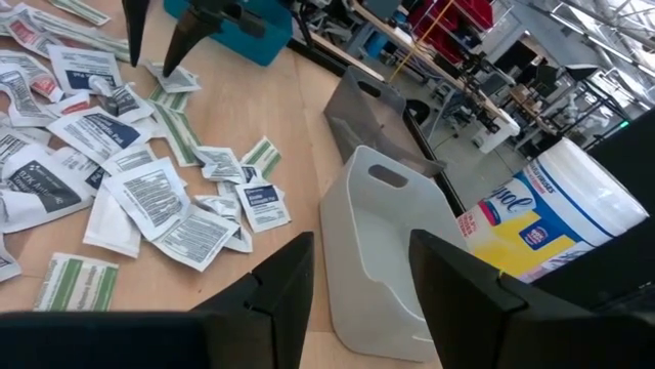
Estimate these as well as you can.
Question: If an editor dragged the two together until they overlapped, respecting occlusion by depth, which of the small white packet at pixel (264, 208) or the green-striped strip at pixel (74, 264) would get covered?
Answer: the small white packet

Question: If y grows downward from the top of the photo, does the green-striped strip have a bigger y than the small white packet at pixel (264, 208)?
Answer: yes

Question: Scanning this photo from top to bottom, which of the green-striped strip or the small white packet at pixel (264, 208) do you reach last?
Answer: the green-striped strip

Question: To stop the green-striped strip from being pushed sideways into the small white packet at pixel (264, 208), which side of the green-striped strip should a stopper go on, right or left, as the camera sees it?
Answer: right

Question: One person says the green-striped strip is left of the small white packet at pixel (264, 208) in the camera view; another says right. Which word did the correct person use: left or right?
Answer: left

